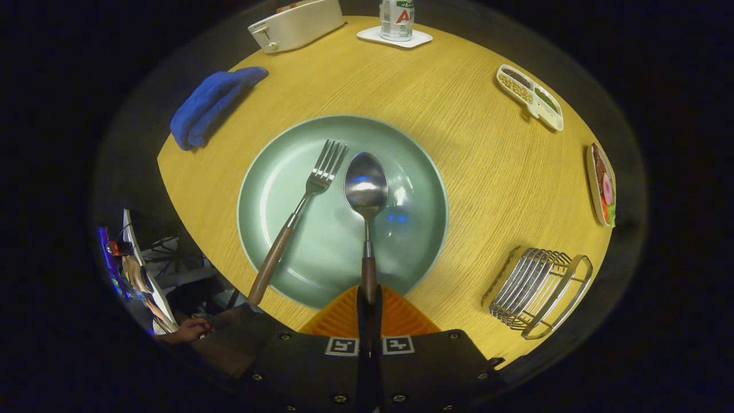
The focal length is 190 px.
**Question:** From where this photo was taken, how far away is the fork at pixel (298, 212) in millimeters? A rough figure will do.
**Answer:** Close to 171 mm.

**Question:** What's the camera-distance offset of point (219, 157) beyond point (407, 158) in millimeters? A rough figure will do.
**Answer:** Approximately 29 mm.

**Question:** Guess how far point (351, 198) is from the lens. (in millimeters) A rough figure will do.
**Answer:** Depth: 165 mm.

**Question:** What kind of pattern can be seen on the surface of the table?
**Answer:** The tabletop has a fine, streaky wood grain.

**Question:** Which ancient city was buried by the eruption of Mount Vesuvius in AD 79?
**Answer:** Pompeii

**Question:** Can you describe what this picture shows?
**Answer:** A wide-angle view from a gripper shows a wooden table with a fork and spoon at a pale green plate, surrounded by a blue cloth, a can, a wire rack and small dishes.

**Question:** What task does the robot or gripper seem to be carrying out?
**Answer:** Setting or clearing a table

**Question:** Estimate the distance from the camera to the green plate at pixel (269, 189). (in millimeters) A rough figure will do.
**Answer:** It's roughly 181 mm from the lens.

